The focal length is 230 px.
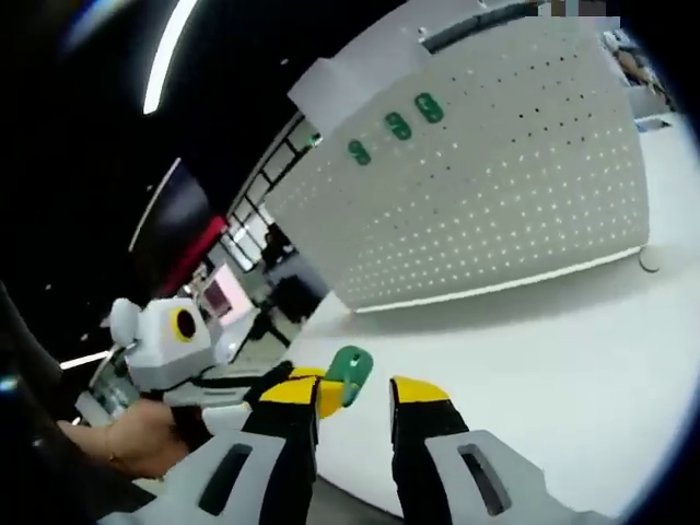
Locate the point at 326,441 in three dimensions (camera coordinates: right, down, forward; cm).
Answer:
(-4.8, 29.2, 31.8)

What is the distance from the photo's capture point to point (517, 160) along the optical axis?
21.6 cm

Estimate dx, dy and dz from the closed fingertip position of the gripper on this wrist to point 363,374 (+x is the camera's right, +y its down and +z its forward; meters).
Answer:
(-0.005, 0.010, 0.008)

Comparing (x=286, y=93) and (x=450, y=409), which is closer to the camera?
(x=450, y=409)

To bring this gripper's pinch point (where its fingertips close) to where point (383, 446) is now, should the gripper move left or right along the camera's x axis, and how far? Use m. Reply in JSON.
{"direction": "right", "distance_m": 0.030}

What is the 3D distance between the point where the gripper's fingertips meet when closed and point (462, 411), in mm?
208

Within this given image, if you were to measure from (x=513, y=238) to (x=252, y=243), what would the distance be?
611.0 centimetres

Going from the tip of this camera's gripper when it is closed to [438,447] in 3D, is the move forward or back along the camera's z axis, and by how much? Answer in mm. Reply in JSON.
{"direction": "back", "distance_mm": 75}

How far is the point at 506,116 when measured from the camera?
0.19 meters

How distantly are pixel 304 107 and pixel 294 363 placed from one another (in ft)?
9.87

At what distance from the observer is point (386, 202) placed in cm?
36.2

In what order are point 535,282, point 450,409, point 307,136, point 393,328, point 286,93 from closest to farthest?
point 450,409 → point 535,282 → point 393,328 → point 286,93 → point 307,136

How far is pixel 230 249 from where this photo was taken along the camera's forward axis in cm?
585.1

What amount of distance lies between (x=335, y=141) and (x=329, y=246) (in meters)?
0.23

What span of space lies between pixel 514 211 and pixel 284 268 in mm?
2817

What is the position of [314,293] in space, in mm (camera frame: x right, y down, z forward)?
(-507, 286, 2920)

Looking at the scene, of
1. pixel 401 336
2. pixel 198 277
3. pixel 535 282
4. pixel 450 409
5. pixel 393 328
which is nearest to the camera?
pixel 450 409

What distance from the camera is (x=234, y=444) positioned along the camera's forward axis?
49 millimetres

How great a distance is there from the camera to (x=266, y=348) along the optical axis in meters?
2.90

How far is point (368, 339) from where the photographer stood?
495mm

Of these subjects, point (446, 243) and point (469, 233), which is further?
point (446, 243)

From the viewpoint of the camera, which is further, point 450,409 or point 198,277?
point 198,277

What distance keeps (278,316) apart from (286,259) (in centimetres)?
118.3

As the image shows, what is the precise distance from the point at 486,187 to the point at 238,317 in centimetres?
99.0

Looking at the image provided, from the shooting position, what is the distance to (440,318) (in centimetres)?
40.5

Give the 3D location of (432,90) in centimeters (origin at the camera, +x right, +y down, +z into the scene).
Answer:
(9.8, -22.6, 21.1)

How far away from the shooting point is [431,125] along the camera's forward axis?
0.808 ft
